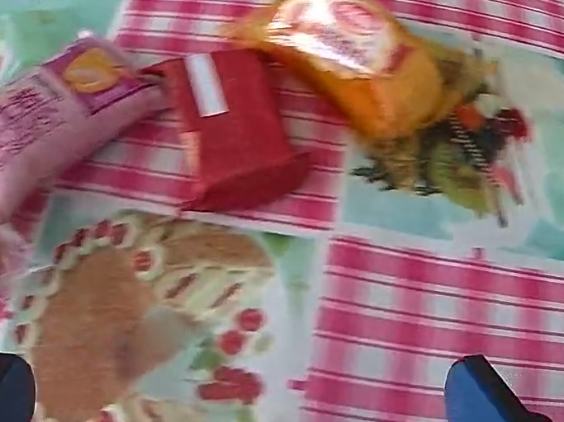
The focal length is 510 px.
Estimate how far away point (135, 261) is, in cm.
20.1
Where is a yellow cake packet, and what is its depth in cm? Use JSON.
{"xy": [332, 35], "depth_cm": 18.6}
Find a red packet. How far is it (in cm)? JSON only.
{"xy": [245, 161], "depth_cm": 18.9}
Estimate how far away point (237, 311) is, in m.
0.188
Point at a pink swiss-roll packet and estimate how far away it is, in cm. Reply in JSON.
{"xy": [53, 117], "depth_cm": 18.6}
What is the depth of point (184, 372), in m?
0.179
